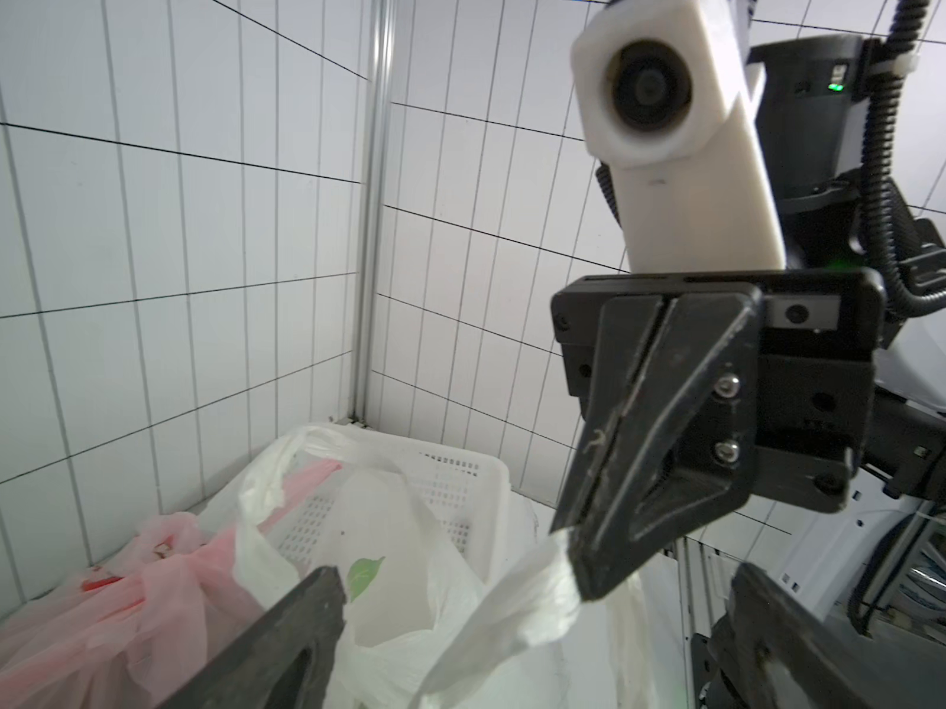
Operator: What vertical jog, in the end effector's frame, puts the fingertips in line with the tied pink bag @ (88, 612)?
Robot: From the hand camera's perspective, the tied pink bag @ (88, 612) is offset from the gripper centerline by 16.5 cm down.
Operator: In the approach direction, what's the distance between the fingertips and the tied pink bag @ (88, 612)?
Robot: The forward offset of the tied pink bag @ (88, 612) from the gripper's fingertips along the gripper's pointing direction is 9.6 cm.
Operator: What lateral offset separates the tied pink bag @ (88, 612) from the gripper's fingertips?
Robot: The arm's lateral step to align the jaws with the tied pink bag @ (88, 612) is 27.7 cm to the left.
